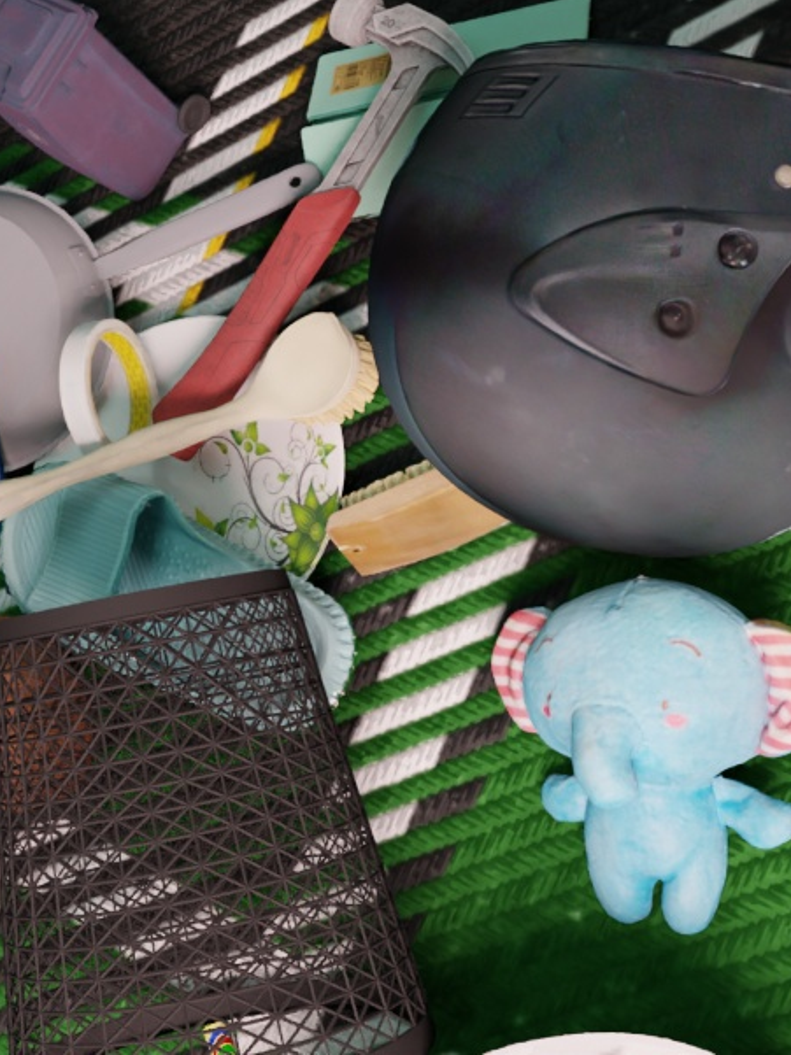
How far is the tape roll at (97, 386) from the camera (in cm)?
101.5
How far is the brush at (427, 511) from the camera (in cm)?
94.8
